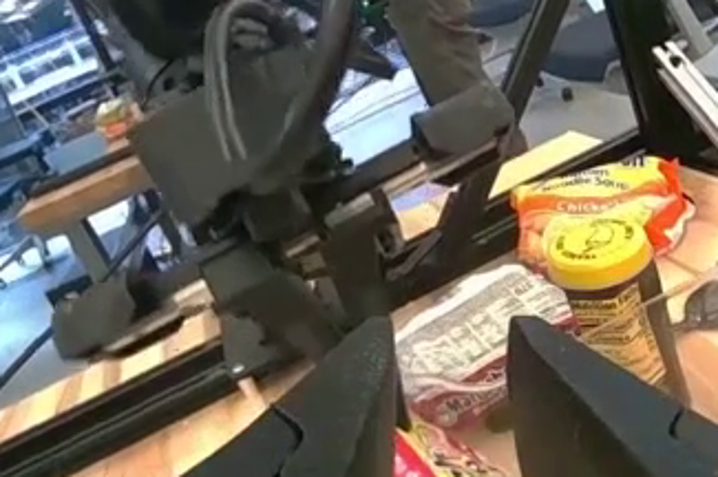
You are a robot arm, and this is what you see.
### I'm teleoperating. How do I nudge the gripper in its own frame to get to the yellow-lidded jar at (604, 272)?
right 8.6 cm; down 7.9 cm; forward 21.0 cm

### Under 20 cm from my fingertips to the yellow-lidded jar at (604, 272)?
no

